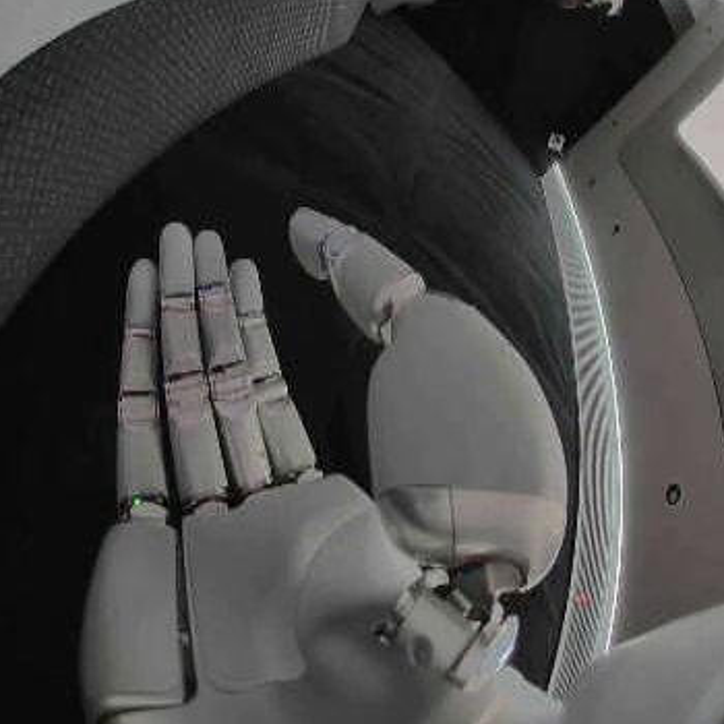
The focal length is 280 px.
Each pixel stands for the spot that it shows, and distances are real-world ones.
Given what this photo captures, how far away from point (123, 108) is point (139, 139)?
4.1 centimetres

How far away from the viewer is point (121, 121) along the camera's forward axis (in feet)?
0.434

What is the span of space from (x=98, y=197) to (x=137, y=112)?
0.233 feet

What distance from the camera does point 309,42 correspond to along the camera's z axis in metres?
0.335

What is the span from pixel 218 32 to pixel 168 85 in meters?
0.070

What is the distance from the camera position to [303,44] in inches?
12.67

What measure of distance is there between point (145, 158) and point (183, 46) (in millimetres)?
97

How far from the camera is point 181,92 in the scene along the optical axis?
0.581 feet

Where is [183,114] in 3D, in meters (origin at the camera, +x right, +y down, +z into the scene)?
(-0.183, -0.205, 0.202)

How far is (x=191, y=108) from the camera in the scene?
20.7cm

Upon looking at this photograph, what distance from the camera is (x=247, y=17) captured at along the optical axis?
184 millimetres

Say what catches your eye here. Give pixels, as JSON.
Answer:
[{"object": "palm", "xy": [230, 423]}]

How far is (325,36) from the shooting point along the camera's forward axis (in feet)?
1.203

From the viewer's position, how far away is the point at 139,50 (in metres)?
0.107

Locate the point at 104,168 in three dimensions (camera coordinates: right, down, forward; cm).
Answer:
(-21.5, -12.6, 14.4)
